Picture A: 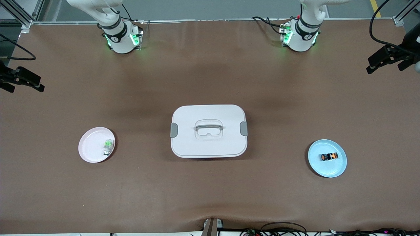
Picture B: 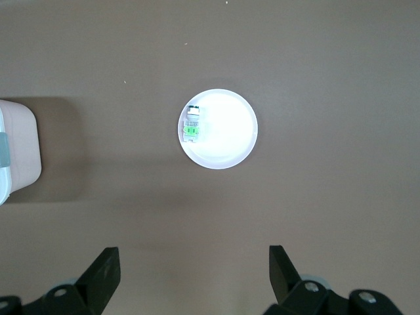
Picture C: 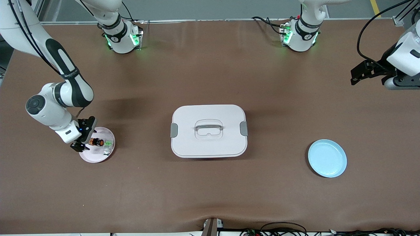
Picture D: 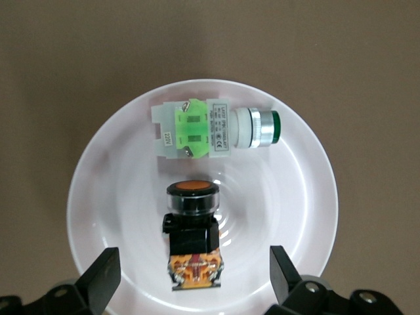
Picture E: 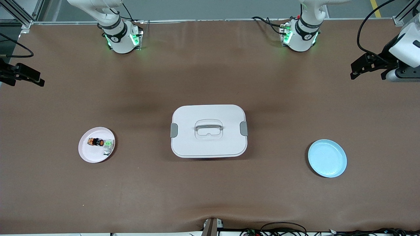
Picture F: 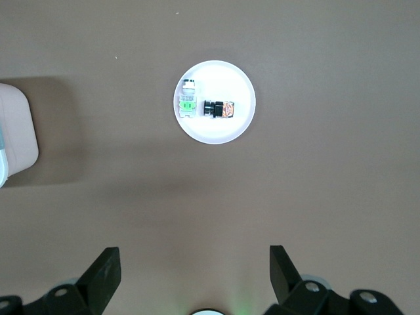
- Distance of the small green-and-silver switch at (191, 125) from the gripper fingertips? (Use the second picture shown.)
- 43.3 cm, roughly.
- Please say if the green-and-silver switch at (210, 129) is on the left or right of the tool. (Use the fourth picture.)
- Hmm, right.
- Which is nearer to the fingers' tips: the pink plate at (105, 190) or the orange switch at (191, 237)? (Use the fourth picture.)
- The orange switch — that one's closer.
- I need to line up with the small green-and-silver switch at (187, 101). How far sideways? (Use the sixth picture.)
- That's 3.7 cm left.
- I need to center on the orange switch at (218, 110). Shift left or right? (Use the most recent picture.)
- I'm going with right.
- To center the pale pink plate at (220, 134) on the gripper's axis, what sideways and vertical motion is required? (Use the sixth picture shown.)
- Approximately 3.5 cm right and 6.5 cm up.
